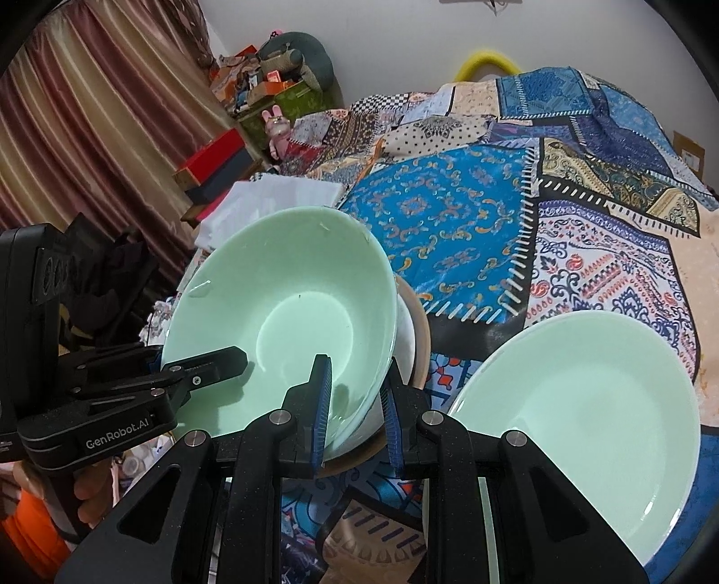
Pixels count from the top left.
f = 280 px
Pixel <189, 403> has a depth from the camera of 0.14 m.
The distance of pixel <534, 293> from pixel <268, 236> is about 0.18 m.
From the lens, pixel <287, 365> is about 0.16 m away.
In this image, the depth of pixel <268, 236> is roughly 0.16 m.
